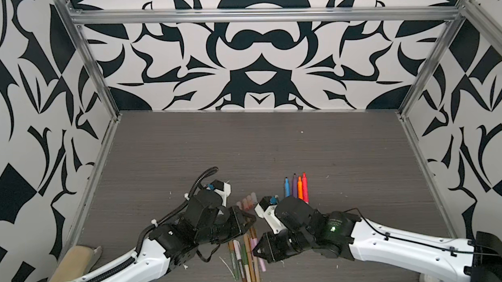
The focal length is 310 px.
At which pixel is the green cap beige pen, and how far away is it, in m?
(243, 251), 0.864 m
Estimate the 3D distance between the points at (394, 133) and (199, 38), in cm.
82.2
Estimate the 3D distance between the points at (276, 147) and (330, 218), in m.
0.527
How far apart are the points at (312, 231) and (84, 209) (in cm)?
79.4
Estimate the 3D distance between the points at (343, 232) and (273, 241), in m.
0.176
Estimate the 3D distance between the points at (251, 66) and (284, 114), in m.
0.252
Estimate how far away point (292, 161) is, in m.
1.089
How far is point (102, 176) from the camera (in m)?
1.091
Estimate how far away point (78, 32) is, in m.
0.981
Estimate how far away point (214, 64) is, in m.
1.117
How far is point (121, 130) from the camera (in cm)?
121.1
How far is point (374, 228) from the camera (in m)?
0.540
